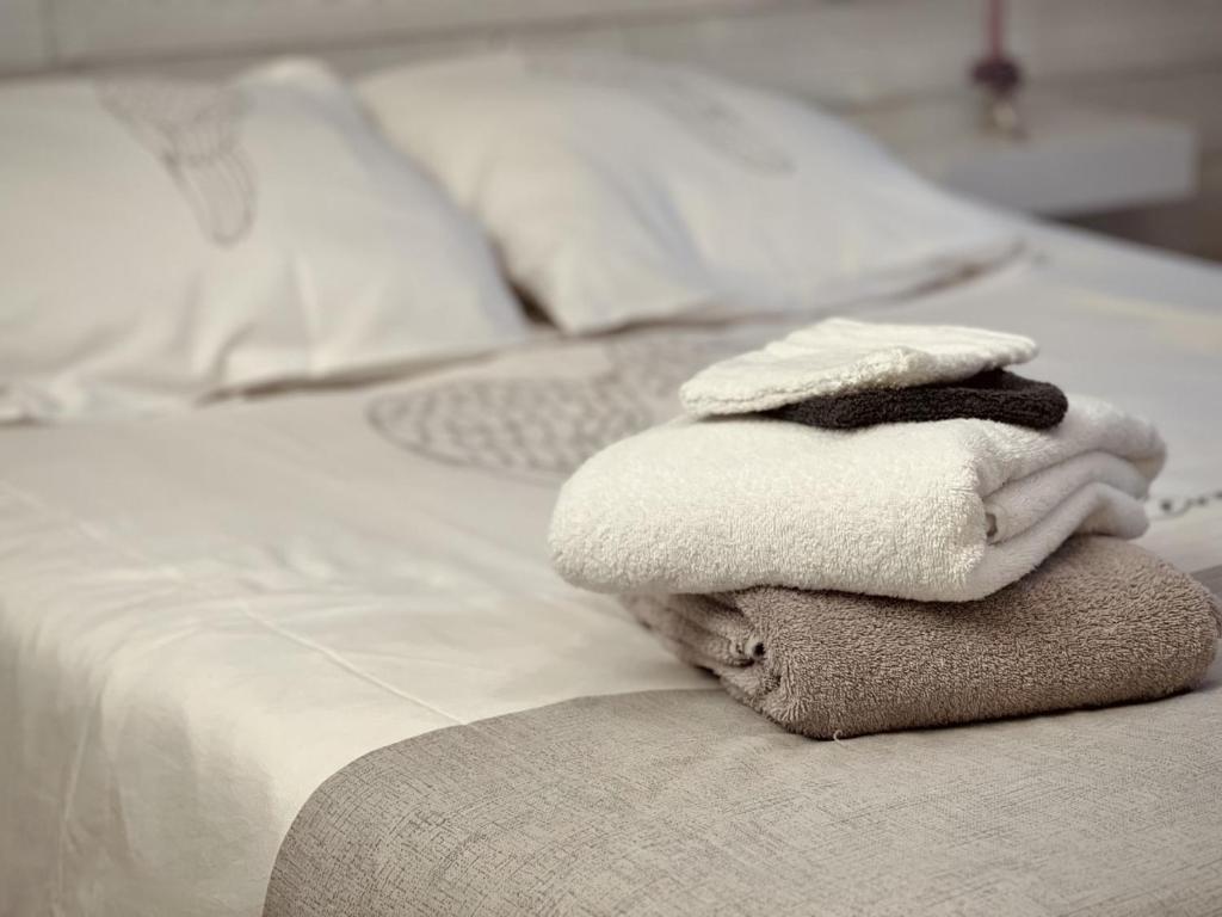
The folded white pillow located at (x=671, y=188) or the blurred nightstand located at (x=1044, y=155): which one is farther away from the camera?
Options: the folded white pillow | the blurred nightstand
the blurred nightstand
How long is the folded white pillow located at (x=671, y=188) in actual size?
Options: 63 centimetres | 453 centimetres | 235 centimetres | 122 centimetres
63 centimetres
If you stretched a string from the folded white pillow located at (x=671, y=188) straight to the blurred nightstand located at (x=1044, y=155), how long would it be?
Options: 73 centimetres | 31 centimetres | 112 centimetres | 47 centimetres
73 centimetres
